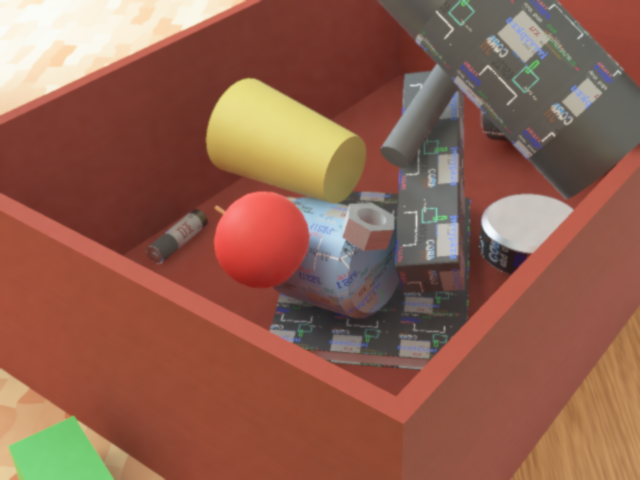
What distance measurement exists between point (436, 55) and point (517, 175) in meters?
0.284

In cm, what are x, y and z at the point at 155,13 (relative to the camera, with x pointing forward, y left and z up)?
(125.8, 22.9, 31.5)

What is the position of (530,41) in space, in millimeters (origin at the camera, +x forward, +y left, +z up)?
(594, -138, 130)

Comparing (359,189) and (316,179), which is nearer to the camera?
(316,179)

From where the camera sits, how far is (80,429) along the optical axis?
0.581 meters

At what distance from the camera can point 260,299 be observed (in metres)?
0.741

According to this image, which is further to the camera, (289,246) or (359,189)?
(359,189)

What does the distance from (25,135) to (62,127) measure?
0.110 ft

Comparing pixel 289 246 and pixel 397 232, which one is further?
pixel 397 232

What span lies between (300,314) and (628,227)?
0.825 ft

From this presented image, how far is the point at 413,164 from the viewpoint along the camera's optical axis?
0.694 m

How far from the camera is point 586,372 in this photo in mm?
658

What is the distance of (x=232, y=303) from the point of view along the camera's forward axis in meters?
0.738

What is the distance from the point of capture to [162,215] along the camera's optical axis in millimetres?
819

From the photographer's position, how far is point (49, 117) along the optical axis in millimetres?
679

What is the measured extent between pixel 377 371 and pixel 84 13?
815 millimetres

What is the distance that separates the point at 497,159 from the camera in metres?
0.910
